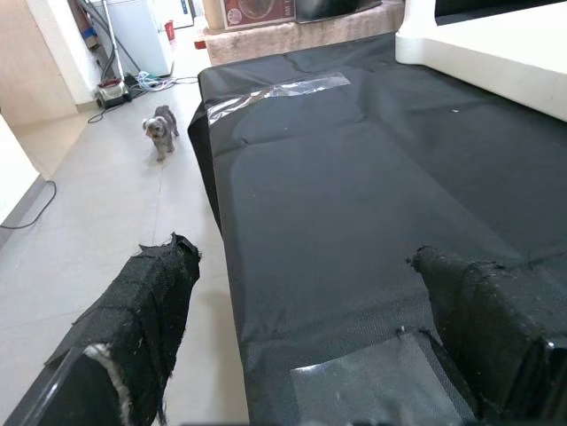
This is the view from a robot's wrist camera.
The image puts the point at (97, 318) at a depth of 6.5 cm.
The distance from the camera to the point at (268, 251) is 21.5 cm.
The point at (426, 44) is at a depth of 46.1 cm.
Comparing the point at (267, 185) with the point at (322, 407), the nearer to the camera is the point at (322, 407).
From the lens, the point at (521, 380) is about 6.3 cm away.
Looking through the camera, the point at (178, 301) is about 8.7 cm away.
